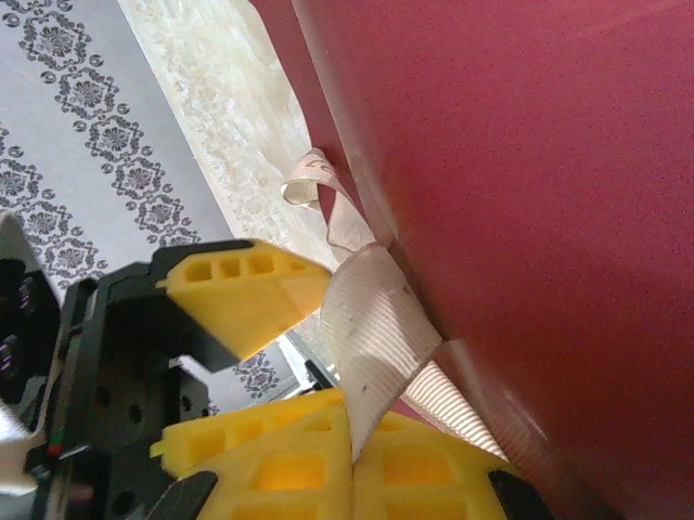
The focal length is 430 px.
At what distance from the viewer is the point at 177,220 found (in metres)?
0.654

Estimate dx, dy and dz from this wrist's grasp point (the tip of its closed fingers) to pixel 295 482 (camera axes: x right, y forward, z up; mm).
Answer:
(-9, -21, -2)

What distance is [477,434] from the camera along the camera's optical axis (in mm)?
110

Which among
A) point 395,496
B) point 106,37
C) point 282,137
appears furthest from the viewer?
point 106,37

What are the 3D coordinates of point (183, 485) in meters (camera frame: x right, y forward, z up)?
(-0.023, 0.060, -0.031)

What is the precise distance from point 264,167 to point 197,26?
9.2 centimetres

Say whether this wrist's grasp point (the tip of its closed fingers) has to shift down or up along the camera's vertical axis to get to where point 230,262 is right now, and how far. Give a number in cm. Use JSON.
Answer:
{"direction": "up", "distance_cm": 3.6}

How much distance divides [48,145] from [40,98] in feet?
0.183

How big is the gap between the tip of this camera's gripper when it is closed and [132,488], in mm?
70

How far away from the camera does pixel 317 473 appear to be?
70 mm

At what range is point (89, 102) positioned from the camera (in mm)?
528

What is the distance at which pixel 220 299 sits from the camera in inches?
6.40

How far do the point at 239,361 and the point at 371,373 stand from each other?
123 mm

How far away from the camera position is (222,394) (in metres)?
0.849

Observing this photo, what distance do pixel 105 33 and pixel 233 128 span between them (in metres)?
0.343

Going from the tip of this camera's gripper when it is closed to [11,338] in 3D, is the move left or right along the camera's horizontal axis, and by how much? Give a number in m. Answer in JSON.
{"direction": "left", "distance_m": 0.081}

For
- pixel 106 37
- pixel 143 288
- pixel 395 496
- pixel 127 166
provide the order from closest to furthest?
pixel 395 496 → pixel 143 288 → pixel 106 37 → pixel 127 166

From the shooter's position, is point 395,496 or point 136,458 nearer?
point 395,496

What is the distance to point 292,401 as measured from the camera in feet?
0.419

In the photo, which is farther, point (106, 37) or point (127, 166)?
point (127, 166)

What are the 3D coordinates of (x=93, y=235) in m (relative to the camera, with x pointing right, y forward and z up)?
(-0.358, 0.597, 0.041)

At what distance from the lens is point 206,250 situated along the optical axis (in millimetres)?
171

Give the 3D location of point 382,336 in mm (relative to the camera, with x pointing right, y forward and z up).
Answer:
(8, 95, -16)

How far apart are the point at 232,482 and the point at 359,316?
0.048m

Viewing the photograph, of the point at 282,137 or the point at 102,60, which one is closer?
the point at 282,137

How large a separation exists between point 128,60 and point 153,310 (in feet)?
1.659

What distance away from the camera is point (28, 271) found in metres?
0.114
